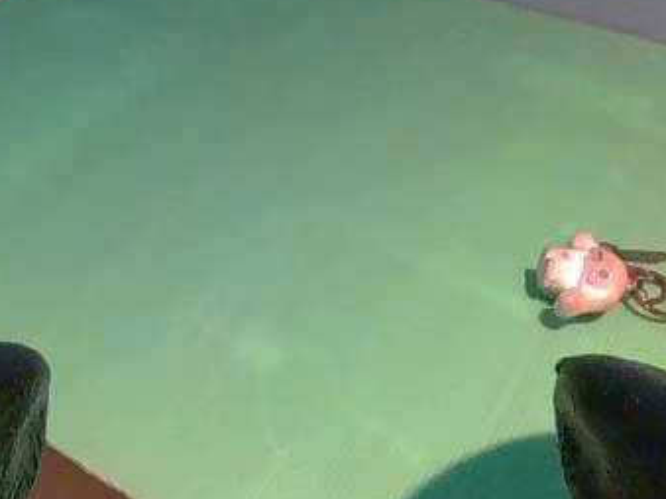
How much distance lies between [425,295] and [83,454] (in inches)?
6.70

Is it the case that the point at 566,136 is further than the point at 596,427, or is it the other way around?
the point at 566,136

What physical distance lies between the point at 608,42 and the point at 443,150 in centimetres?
17.9

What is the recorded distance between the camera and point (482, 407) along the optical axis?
0.335 metres

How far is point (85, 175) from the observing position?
424 millimetres

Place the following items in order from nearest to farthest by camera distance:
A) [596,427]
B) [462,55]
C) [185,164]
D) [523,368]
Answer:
[596,427] < [523,368] < [185,164] < [462,55]

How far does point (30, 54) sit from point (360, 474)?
1.178 ft

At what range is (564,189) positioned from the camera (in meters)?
0.446

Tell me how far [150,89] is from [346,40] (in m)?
0.139

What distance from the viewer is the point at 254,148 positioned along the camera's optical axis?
17.80 inches

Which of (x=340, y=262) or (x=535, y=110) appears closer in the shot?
(x=340, y=262)

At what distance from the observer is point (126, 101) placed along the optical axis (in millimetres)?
478

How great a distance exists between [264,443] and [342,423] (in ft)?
0.110

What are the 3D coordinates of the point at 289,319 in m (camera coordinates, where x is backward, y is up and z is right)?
(-0.360, -0.032, -0.019)

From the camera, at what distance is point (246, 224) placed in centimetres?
40.4

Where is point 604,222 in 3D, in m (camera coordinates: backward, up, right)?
(-0.429, 0.012, 0.137)

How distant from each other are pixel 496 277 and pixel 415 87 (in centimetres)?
16.6

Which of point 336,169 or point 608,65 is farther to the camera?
point 608,65

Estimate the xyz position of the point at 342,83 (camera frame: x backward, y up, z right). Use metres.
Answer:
(-0.508, 0.101, 0.006)

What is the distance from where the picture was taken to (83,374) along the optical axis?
32.6 centimetres

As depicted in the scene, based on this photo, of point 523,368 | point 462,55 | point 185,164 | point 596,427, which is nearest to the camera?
point 596,427

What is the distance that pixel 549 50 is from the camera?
55.5 cm

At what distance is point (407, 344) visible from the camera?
35.5cm
